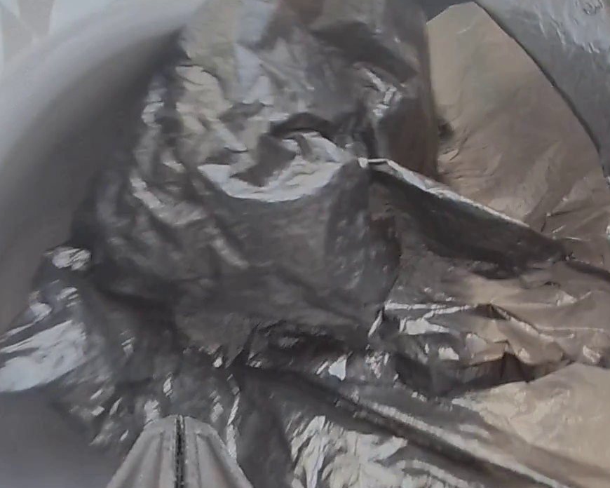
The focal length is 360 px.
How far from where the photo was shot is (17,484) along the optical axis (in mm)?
195

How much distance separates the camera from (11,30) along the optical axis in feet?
0.711

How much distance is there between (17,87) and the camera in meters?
0.222

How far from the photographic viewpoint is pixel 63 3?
25.6 cm

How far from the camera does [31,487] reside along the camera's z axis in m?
0.203

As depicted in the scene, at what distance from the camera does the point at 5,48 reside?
21.4cm

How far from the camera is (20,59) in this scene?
8.84 inches

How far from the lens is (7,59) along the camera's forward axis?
0.705ft
